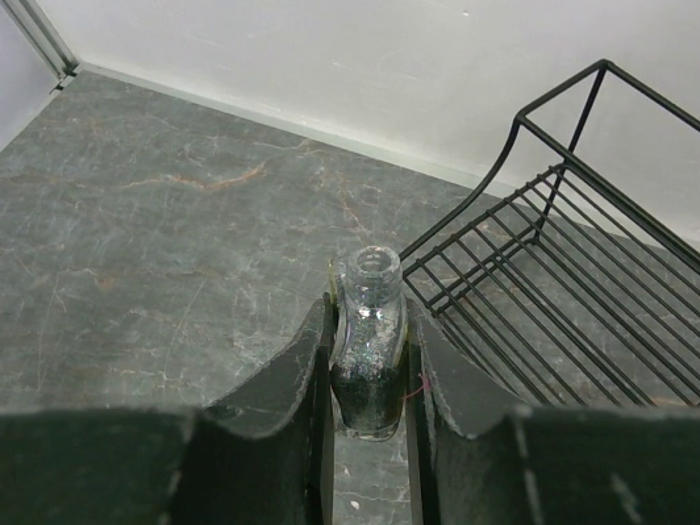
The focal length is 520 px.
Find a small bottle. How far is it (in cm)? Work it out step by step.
Pixel: (366, 365)
Endpoints: (369, 248), (369, 438)
Span in the image = 438 − 248 = 190 px
True span ≈ 4.4 cm
Depth = focal length × true span ÷ span in the image = 520 × 4.4 ÷ 190 = 12.0 cm
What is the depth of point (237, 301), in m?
0.54
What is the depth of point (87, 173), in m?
0.64
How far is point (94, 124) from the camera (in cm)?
68.3
